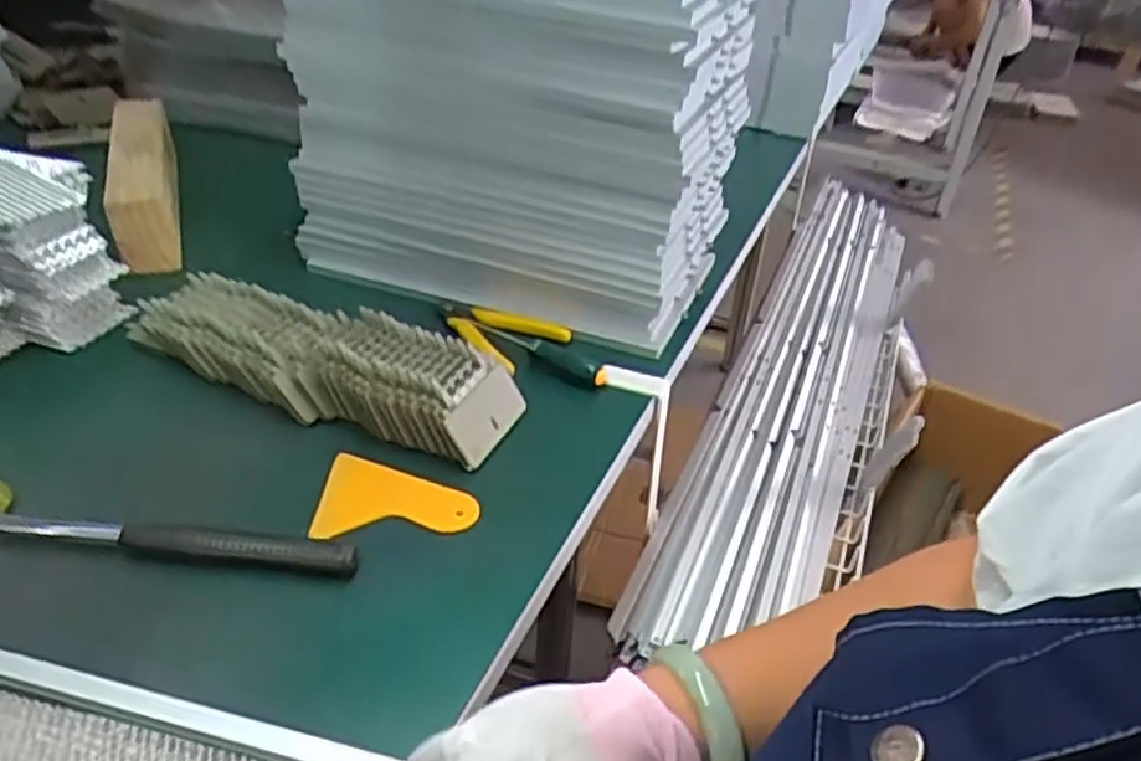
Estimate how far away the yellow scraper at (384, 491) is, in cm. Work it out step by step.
Edge pixels: (326, 477), (476, 524)
Actual size ≈ 10.1 cm
Size in pixels = √((476 − 326)² + (524 − 477)²) = 157 px
Focal length ≈ 860 px
Depth = focal length × actual size ÷ size in pixels = 860 × 10.1 ÷ 157 = 55.3 cm
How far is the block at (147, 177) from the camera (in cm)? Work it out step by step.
Edge pixels: (135, 99), (145, 274)
Actual size ≈ 16.6 cm
Size in pixels = √((145 − 135)² + (274 − 99)²) = 175 px
Depth = focal length × actual size ÷ size in pixels = 860 × 16.6 ÷ 175 = 81.6 cm
